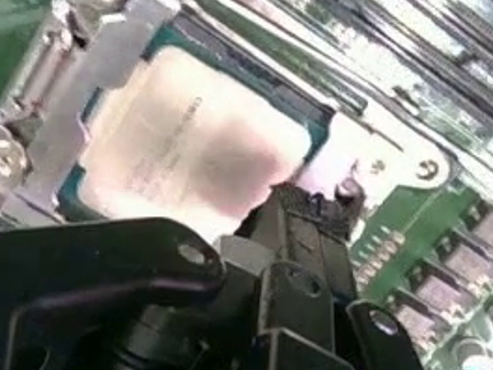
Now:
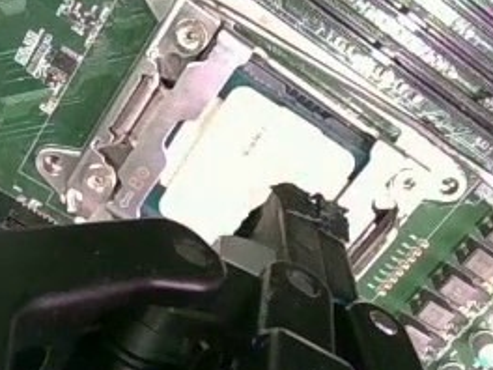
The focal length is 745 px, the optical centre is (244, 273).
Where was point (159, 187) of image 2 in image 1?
[78, 169]
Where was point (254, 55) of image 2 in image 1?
[185, 7]
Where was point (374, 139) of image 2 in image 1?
[334, 112]
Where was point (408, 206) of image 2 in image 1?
[378, 193]
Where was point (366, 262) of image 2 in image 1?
hidden
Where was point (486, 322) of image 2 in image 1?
[472, 329]
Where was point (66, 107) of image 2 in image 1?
out of view
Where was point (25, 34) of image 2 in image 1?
out of view
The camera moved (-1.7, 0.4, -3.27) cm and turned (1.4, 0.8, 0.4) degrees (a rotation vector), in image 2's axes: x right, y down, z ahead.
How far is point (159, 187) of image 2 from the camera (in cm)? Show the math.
Same point in image 1: (78, 169)
Lens distortion: small
Corrected for the turn = (78, 169) rotated by (-1.4, -0.8, -0.4) degrees = (67, 188)
Shift in x = 67 - 159 = -92 px
Pixels from centre = 67 - 244 = -177 px
Depth = (focal length * move right - pixels from centre * move ahead) / shift = (745 * (-1.7) - (-177) * (-3.27)) / (-92) = (-1266.5 - 578.79) / (-92) = -1845.29 / (-92) = 20.1 cm
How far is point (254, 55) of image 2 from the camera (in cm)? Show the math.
Same point in image 1: (185, 7)
Lens distortion: small
Corrected for the turn = (185, 7) rotated by (-1.4, -0.8, -0.4) degrees = (173, 27)
Shift in x = 173 - 254 = -81 px
Pixels from centre = 173 - 244 = -71 px
Depth = (focal length * move right - pixels from centre * move ahead) / shift = (745 * (-1.7) - (-71) * (-3.27)) / (-81) = (-1266.5 - 232.17) / (-81) = -1498.67 / (-81) = 18.5 cm
